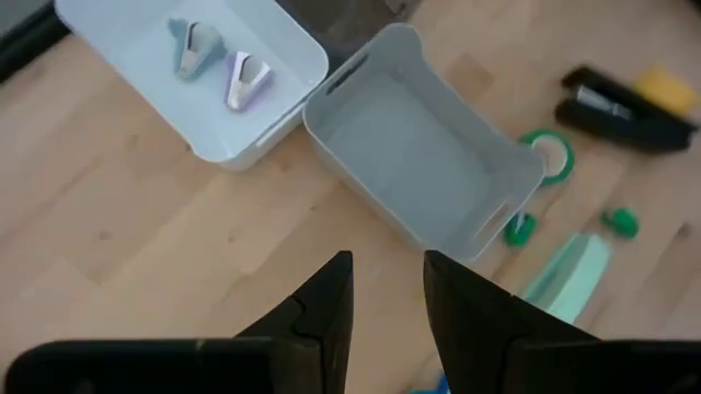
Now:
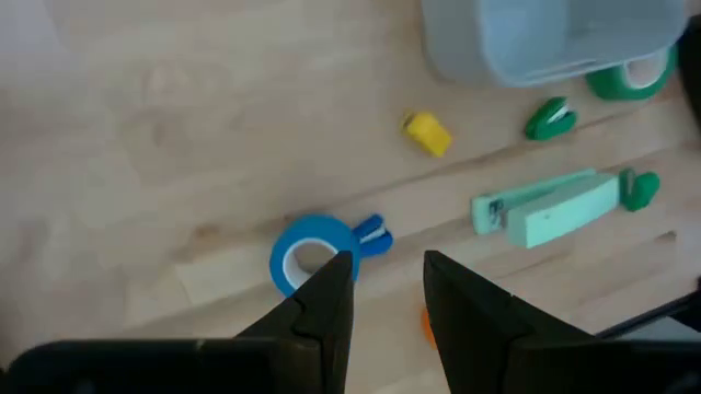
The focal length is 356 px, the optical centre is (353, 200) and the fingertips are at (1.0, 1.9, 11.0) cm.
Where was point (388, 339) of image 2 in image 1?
out of view
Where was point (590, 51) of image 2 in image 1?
[511, 183]
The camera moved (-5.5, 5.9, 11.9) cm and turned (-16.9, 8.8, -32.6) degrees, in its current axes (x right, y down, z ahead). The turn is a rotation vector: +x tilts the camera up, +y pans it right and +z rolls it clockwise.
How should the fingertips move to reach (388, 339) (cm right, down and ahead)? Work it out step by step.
In image 1: out of view, so can't triangulate
Estimated depth: about 32.2 cm
Right of the camera = (x - centre x) * depth / focal length = (388 - 353) * 32.2 / 356 = 3.2 cm
Down from the camera = (y - centre y) * depth / focal length = (339 - 200) * 32.2 / 356 = 12.6 cm
Offset = (right, down, depth) - fingertips = (3.2, 12.6, 32.2) - (1.0, 1.9, 11.0) = (2.2, 10.7, 21.2) cm
If I closed now, would that point be between the fingertips? no
